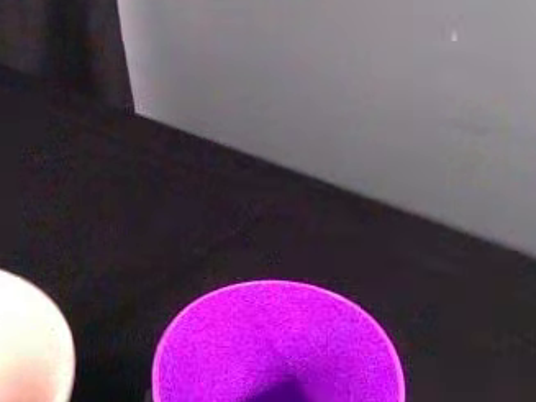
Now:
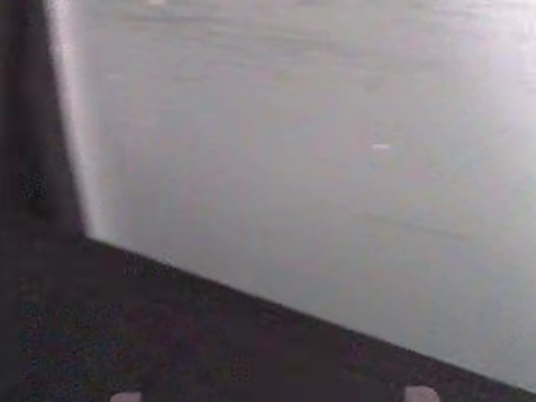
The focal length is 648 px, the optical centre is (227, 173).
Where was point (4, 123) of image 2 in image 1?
[50, 5]
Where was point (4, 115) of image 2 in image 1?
out of view
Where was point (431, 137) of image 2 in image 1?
[513, 28]
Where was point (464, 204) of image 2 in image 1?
out of view
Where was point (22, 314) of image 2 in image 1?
[74, 181]
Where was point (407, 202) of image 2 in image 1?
[478, 100]
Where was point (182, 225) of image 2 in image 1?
[231, 122]
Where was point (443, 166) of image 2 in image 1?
[523, 61]
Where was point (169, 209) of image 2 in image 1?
[218, 104]
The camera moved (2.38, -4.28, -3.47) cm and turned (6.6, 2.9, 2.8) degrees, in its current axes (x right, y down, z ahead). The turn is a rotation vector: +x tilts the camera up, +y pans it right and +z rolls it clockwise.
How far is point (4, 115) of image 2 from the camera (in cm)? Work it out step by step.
In image 1: out of view, so can't triangulate
Estimated depth ≈ 90.1 cm
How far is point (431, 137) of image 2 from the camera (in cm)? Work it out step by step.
In image 1: (513, 28)
Lens distortion: small
With the camera's turn undone = (513, 28) rotated by (-6.6, -2.9, -2.8) degrees = (464, 94)
Shift in y = 94 - 137 = -43 px
Pixels from centre = 94 - 173 = -79 px
Depth = (focal length × move down - pixels from centre × move ahead) / shift = (648 × (-4.28) - (-79) × (-3.47)) / (-43) = (-2773.44 - 274.13) / (-43) = -3047.57 / (-43) = 70.9 cm
